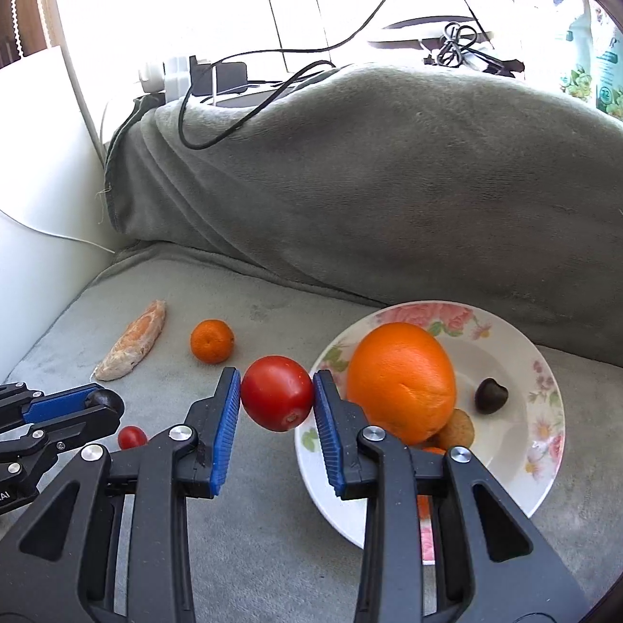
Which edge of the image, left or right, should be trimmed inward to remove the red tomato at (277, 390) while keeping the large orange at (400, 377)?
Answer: Left.
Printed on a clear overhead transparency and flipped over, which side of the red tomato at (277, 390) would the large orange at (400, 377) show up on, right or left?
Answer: Left.
